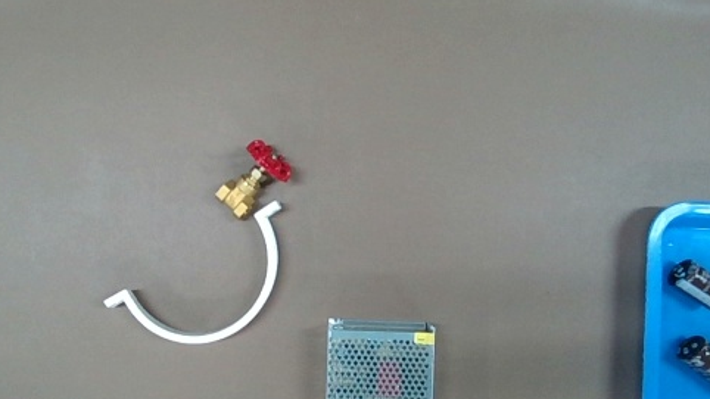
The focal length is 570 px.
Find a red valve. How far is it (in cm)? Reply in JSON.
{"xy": [271, 162], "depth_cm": 54.1}
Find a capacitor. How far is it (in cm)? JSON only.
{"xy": [691, 277], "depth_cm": 52.6}
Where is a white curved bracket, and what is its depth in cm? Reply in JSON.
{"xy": [124, 298], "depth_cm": 56.2}
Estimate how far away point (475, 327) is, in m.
0.569
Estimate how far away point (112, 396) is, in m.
0.585
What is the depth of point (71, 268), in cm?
58.8
